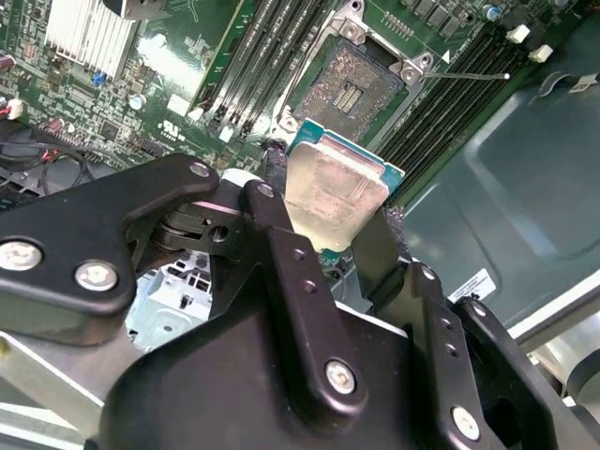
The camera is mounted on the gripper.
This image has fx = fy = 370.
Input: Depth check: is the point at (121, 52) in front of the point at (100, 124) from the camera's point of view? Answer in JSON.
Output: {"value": true}
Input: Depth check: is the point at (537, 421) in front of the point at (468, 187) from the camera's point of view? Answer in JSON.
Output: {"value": true}
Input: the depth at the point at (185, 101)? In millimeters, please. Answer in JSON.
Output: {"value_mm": 257}
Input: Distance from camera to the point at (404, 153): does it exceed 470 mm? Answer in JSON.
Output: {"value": false}
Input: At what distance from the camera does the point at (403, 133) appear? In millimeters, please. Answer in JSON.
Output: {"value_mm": 261}
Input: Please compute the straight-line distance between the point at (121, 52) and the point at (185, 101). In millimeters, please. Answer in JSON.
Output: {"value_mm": 48}
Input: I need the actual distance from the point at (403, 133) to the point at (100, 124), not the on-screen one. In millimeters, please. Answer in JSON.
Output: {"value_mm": 217}
